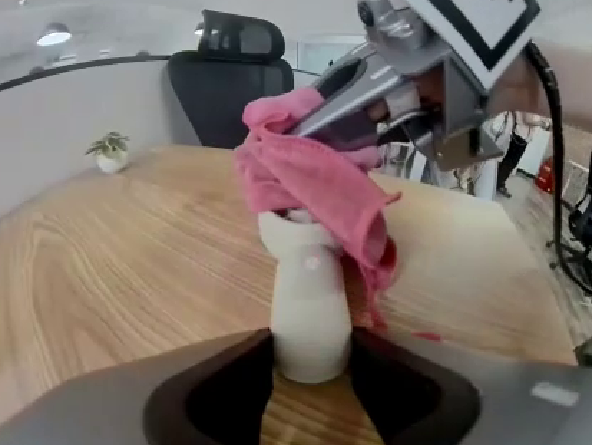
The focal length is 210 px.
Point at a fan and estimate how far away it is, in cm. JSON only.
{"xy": [308, 309], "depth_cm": 10.1}
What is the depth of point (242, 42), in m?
0.599
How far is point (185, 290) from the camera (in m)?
0.139
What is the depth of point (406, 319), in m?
0.127
